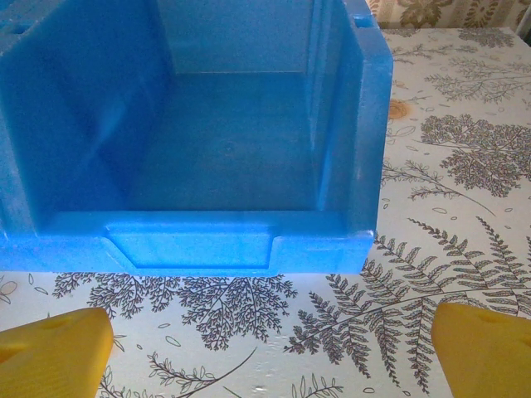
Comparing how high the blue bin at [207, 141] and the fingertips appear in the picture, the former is higher.
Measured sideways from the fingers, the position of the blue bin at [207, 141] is 0.047m to the left.
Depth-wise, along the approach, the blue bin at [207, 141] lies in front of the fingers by 0.179m.
